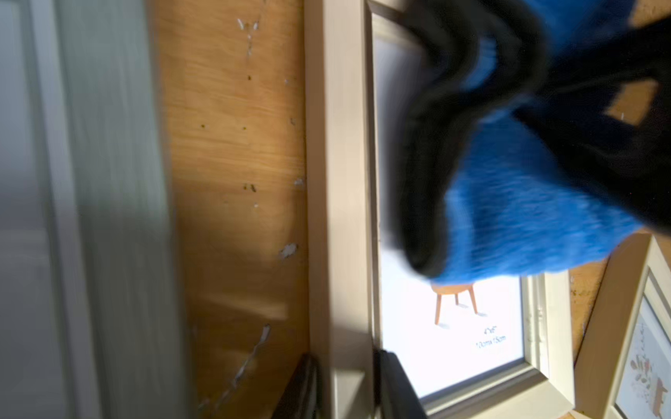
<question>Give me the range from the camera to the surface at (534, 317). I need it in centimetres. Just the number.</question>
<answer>13.9</answer>
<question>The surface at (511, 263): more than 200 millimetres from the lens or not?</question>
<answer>No</answer>
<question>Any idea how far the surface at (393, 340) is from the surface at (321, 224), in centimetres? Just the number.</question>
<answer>5.7</answer>
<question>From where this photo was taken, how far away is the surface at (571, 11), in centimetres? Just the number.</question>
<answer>9.5</answer>
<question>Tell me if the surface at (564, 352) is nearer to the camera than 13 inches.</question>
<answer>Yes</answer>
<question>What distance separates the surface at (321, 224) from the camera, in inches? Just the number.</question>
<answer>3.4</answer>
